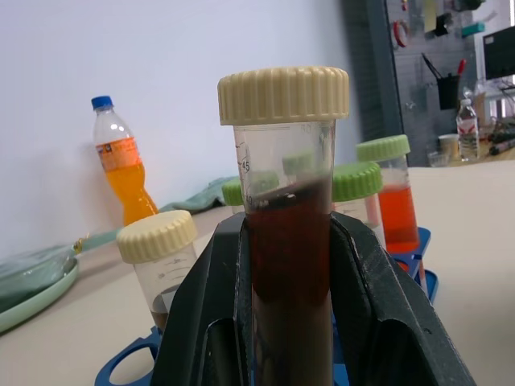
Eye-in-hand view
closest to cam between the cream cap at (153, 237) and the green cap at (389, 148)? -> cream cap
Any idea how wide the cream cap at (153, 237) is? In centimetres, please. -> 3.4
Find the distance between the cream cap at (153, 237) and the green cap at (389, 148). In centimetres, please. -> 15.5
